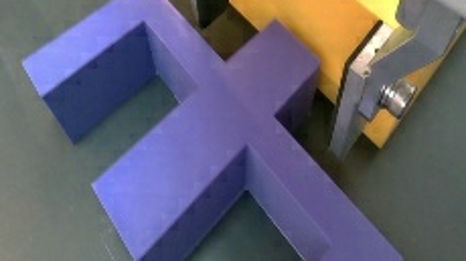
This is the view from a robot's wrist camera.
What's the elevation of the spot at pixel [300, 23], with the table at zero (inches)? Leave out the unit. 1.1
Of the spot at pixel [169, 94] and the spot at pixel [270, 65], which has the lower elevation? spot at pixel [169, 94]
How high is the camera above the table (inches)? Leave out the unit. 5.4
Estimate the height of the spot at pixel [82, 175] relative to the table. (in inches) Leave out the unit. 0.0
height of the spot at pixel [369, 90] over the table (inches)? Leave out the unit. 2.0
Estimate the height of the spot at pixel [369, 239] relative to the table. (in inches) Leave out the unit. 1.2
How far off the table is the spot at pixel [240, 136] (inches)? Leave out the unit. 1.2
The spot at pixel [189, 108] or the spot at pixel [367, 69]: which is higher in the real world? spot at pixel [367, 69]
